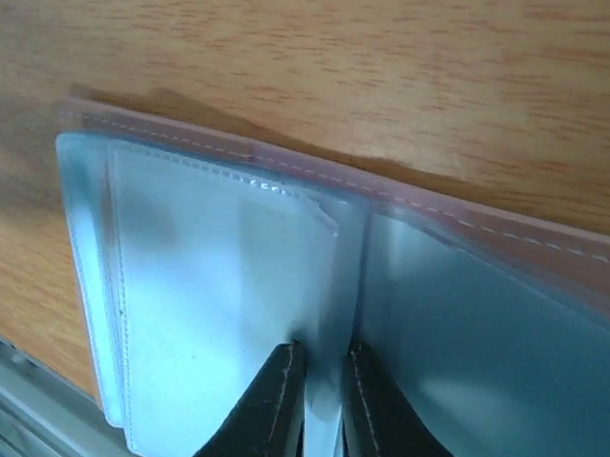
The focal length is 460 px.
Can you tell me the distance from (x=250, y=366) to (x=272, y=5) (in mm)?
79

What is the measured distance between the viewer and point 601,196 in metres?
0.06

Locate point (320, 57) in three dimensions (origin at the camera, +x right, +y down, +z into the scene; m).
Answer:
(0.003, -0.029, 0.077)

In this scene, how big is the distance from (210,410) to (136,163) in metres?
0.07

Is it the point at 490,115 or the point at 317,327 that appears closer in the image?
the point at 490,115

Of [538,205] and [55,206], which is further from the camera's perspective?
[55,206]

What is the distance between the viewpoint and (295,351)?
90mm

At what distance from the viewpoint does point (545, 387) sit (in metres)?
0.08

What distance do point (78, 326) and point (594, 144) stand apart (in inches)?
6.37

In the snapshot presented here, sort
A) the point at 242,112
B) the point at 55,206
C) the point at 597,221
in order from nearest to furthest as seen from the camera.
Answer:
the point at 597,221 → the point at 242,112 → the point at 55,206

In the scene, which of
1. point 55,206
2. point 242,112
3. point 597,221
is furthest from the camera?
point 55,206

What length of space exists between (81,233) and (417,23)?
0.352 ft

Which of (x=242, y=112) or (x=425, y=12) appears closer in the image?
(x=425, y=12)

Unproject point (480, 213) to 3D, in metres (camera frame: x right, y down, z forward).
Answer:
(0.028, -0.002, 0.072)

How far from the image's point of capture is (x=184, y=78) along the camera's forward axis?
94 millimetres

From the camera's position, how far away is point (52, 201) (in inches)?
5.51

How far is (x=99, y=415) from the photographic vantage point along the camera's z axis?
21.5cm

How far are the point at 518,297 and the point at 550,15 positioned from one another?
1.66 inches

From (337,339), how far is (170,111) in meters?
0.06

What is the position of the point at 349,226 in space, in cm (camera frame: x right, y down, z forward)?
(0.8, 0.0, 8.3)

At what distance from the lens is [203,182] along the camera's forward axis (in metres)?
0.10

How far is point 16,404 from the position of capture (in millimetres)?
222

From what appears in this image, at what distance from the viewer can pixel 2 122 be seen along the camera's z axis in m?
0.14
